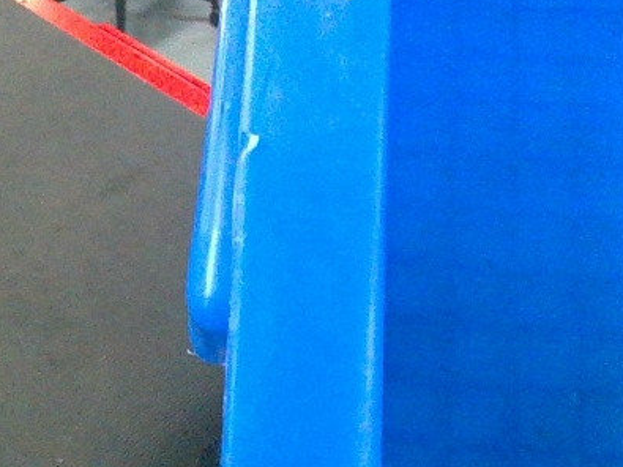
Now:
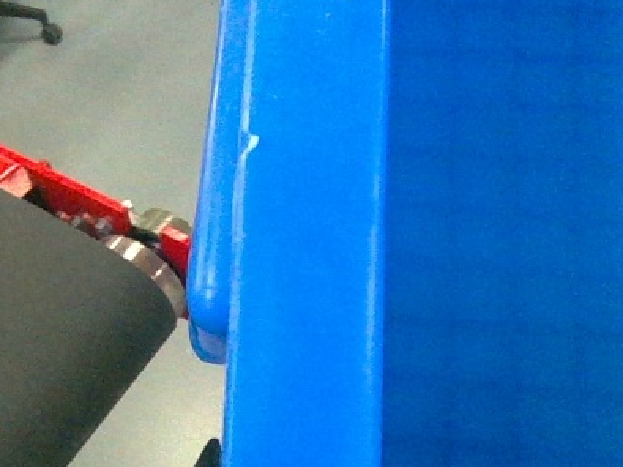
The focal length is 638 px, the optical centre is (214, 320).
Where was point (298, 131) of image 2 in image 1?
moved
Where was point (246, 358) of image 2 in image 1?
moved
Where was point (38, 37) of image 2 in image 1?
[206, 18]
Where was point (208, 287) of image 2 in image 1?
moved
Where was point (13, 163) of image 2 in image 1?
hidden
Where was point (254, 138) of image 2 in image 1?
moved
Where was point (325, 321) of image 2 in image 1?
moved
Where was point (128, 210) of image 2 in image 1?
hidden
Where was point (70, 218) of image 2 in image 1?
hidden
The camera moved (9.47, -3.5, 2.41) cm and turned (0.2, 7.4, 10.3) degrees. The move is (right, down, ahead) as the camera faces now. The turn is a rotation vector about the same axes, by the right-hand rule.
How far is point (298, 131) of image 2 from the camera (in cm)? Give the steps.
Same point in image 1: it moved, so can't triangulate
Depth by eye ≈ 6.7 cm
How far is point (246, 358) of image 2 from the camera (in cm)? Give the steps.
Same point in image 1: it moved, so can't triangulate
Depth by eye ≈ 6.3 cm
